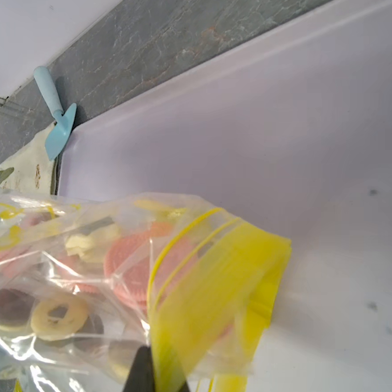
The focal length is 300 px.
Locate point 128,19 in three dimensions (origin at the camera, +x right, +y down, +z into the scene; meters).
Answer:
(-0.081, -0.193, 0.342)

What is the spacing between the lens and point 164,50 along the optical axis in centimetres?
29.0

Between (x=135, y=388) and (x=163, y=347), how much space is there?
0.038 feet

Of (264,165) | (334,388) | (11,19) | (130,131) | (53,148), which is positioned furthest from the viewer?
(11,19)

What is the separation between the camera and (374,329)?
0.152 m

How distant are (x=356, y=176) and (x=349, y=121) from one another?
0.093ft

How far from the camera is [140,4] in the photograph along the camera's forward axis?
33.2cm

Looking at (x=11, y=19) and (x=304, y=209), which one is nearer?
(x=304, y=209)

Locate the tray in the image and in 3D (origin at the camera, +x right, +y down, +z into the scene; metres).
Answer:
(370, 121), at (0.087, -0.036, 0.168)

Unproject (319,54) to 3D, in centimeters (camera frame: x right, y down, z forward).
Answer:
(7.1, -7.8, 19.0)

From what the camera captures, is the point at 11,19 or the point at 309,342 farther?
the point at 11,19

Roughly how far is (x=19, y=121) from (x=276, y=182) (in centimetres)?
53.7

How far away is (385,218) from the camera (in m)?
0.157

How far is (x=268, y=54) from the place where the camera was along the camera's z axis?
21.2cm

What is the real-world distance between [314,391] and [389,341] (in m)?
0.043

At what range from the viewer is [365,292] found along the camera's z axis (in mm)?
156

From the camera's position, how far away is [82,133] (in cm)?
34.2

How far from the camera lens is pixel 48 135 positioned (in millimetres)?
404
